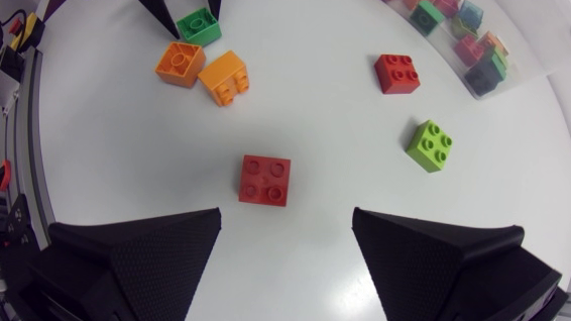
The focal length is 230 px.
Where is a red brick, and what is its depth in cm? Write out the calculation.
Pixel: (265, 179)
Opposite edges: (240, 177), (288, 183)
Apparent size = sqrt((288 - 240)^2 + (183 - 177)^2) = 48 px
True size: about 3.2 cm
Distance = focal length * true size / apparent size = 230 * 3.2 / 48 = 15.3 cm
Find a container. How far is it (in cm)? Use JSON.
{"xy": [460, 35], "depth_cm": 16.2}
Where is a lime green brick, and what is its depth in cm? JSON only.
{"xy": [431, 145], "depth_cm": 16.0}
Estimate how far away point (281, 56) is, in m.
0.190
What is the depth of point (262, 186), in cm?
14.8
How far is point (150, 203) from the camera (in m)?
0.158
